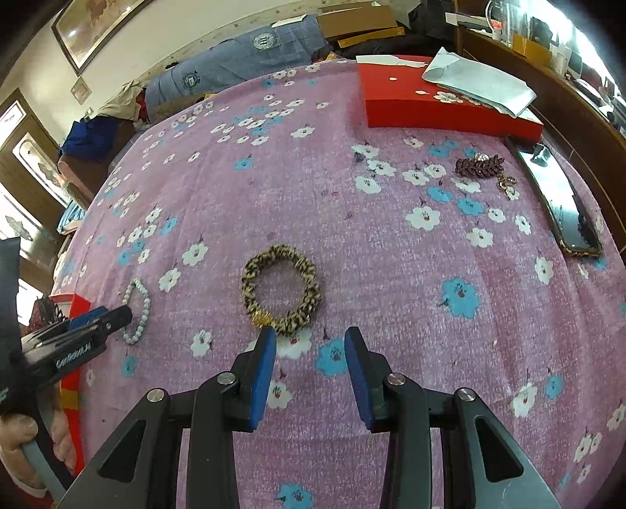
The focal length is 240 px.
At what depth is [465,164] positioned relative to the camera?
16.2 cm

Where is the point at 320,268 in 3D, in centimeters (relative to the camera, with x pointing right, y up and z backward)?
(0.8, 0.1, -16.3)

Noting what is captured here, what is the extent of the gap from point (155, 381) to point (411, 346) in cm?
19.1

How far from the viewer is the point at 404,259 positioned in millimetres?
151

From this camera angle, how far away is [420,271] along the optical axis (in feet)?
0.47

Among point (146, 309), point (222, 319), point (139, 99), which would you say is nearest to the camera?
point (222, 319)

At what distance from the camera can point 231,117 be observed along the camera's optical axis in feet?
1.08

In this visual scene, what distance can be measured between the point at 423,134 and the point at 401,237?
140 mm

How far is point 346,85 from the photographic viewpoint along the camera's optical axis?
29.7cm

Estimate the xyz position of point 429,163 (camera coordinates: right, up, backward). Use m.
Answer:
(0.109, 0.097, -0.184)

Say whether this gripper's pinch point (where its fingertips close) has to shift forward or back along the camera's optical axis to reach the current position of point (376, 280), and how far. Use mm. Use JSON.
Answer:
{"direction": "forward", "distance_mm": 20}

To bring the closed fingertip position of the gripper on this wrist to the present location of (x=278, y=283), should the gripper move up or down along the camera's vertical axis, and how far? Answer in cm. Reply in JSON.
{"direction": "up", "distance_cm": 2.7}

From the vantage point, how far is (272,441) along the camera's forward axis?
117 mm

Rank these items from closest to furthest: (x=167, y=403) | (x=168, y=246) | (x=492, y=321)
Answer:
(x=167, y=403) → (x=492, y=321) → (x=168, y=246)

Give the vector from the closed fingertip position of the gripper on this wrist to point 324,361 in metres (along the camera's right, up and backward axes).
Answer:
(0.008, -0.017, -0.006)

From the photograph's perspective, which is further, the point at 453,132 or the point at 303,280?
the point at 453,132

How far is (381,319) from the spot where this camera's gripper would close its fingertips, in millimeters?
44

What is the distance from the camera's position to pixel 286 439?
0.12 m

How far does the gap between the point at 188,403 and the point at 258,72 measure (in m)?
1.55

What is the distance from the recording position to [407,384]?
0.07 m

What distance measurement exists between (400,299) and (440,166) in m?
0.13

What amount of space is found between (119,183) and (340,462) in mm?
564

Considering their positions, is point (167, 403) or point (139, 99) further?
point (139, 99)

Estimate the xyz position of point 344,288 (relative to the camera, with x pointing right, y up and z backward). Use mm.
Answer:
(22, -12, -152)

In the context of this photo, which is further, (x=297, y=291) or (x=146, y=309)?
(x=146, y=309)

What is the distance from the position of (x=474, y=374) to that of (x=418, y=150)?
19.7cm

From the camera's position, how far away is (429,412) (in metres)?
0.06
